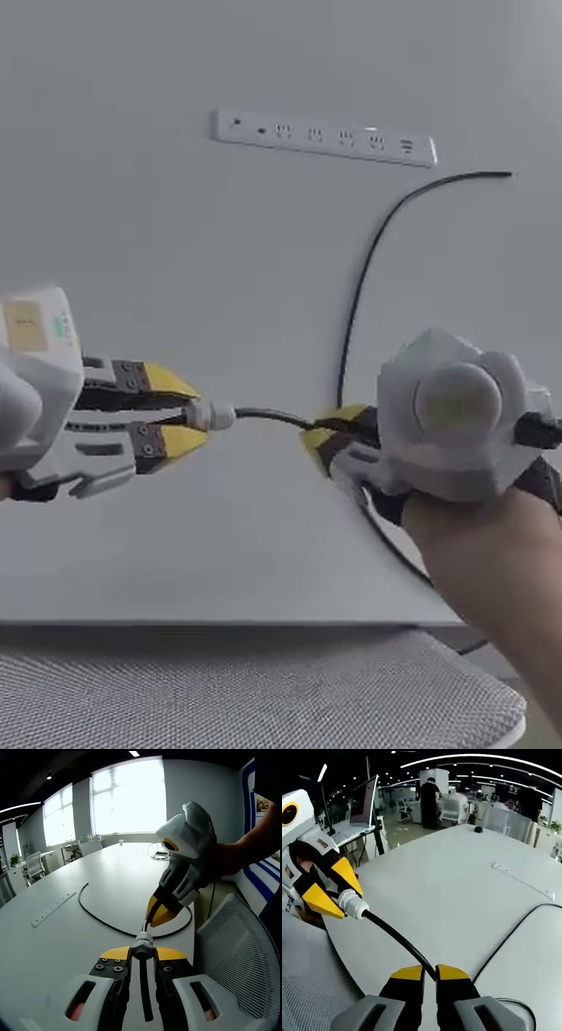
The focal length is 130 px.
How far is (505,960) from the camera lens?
0.21m

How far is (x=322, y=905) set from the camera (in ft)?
0.32

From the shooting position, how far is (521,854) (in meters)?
0.58

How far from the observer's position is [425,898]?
363 millimetres

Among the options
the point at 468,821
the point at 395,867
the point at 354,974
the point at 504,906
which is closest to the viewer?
the point at 354,974

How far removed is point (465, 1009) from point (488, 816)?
132.1 cm

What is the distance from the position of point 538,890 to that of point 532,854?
414 millimetres

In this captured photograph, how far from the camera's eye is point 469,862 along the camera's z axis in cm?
50.3

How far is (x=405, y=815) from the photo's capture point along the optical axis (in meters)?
3.65

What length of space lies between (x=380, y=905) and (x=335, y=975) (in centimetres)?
22.2

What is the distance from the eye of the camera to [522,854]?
582 mm

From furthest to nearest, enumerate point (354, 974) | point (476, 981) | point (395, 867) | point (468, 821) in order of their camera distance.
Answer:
point (468, 821) > point (395, 867) > point (354, 974) > point (476, 981)

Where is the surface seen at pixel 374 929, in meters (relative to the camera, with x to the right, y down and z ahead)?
(-0.113, 0.091, 0.297)

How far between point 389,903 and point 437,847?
398 millimetres

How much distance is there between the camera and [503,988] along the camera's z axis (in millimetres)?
166

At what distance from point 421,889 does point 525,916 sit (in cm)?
31.6

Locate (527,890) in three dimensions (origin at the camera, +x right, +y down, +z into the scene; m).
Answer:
(0.369, -0.009, 0.361)

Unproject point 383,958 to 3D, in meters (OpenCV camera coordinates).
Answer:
(-0.080, 0.137, 0.242)

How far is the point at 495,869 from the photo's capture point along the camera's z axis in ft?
1.50

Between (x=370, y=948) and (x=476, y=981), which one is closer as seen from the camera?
(x=476, y=981)

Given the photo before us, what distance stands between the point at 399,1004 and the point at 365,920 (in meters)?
0.31

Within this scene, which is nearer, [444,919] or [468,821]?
[444,919]

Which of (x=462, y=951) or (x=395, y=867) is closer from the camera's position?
(x=462, y=951)
